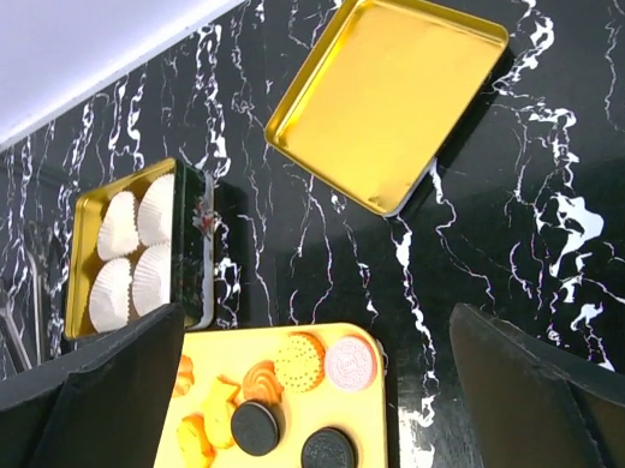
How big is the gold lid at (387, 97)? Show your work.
Physical size ~ 17.6 cm
Opposite edges: (332, 184), (445, 7)
Apparent size = sqrt((445 - 332)**2 + (184 - 7)**2) = 210 px
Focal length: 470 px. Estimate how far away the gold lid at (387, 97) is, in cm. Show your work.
Depth = focal length * physical size / apparent size = 470 * 17.6 / 210 = 39.4 cm
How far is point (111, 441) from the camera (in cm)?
9.9
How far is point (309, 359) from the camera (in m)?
0.385
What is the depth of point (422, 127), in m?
0.390
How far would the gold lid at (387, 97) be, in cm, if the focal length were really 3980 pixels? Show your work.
Depth = focal length * physical size / apparent size = 3980 * 17.6 / 210 = 333.6 cm
